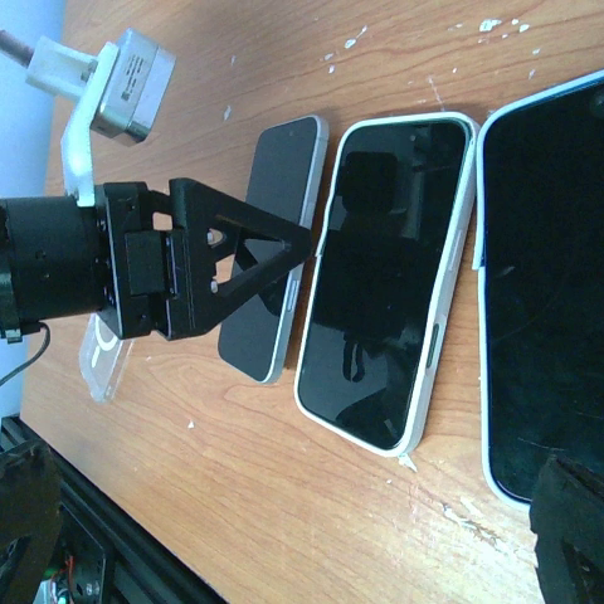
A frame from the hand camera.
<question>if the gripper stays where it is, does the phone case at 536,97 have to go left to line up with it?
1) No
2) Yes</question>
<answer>2)</answer>
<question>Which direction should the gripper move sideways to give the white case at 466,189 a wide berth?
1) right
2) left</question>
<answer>2)</answer>
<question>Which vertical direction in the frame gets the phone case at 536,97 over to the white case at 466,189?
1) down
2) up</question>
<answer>1)</answer>
